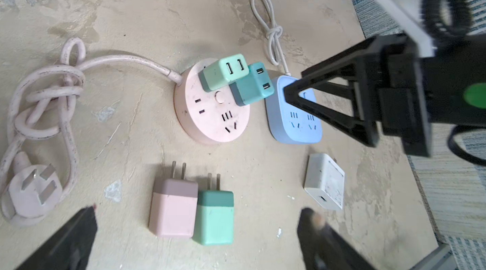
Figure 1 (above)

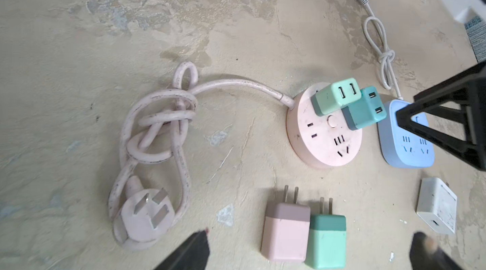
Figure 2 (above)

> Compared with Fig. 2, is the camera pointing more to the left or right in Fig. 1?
Right
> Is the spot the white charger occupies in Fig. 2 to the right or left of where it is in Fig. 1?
Right
